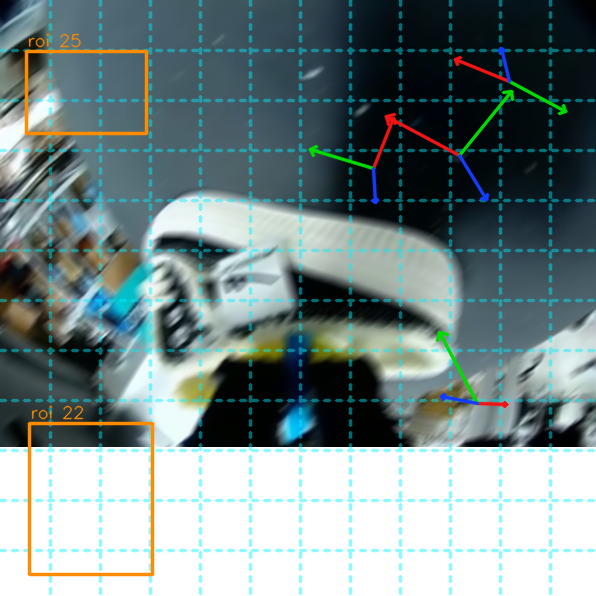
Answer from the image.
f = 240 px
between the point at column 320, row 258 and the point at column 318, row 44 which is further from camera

It would be the point at column 320, row 258.

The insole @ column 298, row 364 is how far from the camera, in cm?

8 cm.

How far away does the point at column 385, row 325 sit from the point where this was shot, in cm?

It's 8 cm away.

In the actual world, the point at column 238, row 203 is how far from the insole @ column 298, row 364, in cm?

Just about 10 cm.

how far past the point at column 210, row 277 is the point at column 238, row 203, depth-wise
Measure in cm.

About 2 cm.

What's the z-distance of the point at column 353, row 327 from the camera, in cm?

It's roughly 8 cm from the lens.

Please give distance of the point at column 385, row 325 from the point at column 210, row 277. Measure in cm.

Just about 9 cm.

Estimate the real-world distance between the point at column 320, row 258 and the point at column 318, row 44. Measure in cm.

~9 cm

